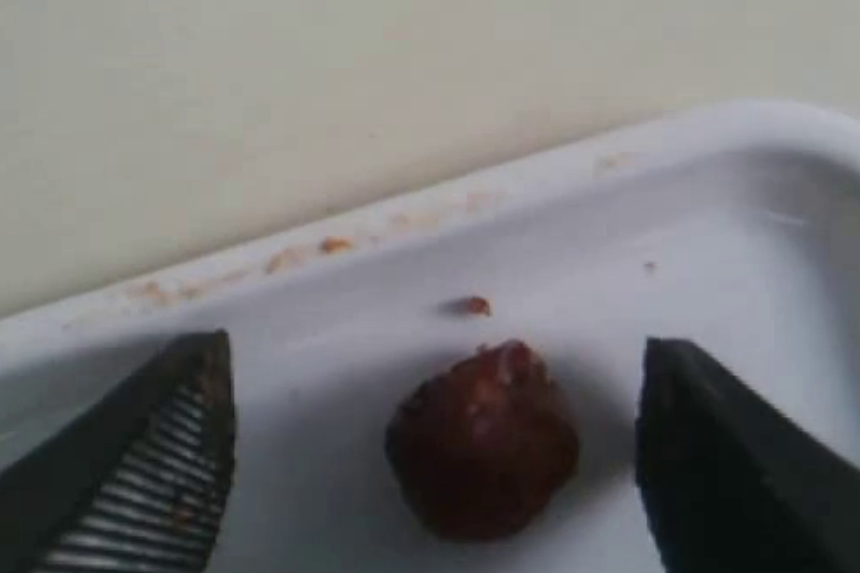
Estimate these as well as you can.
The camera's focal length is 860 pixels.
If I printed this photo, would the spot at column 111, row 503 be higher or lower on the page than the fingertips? Lower
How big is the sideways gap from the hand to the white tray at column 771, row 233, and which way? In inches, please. Right by 1.9 in
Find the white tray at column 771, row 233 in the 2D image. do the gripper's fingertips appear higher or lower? Lower
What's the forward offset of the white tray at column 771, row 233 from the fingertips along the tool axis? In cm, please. About 1.6 cm
